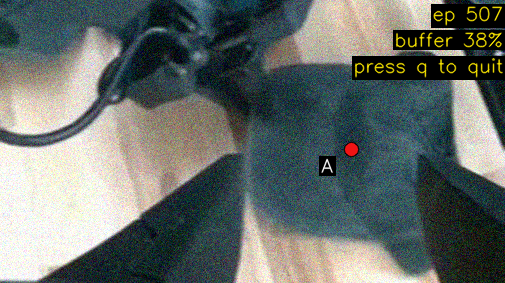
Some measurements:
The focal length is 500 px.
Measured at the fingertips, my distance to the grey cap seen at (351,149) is 13 inches.
